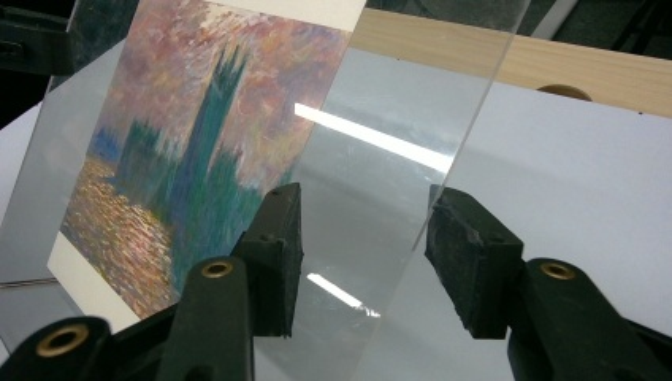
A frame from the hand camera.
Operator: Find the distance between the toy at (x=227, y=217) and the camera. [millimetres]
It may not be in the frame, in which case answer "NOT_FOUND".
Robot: NOT_FOUND
Operator: Find the depth of the spot at (x=528, y=191). [millimetres]
Robot: ~238 millimetres
Operator: the depth at the sheet at (x=381, y=173)? [millimetres]
It may not be in the frame, in which case answer "NOT_FOUND".
Robot: ~93 millimetres
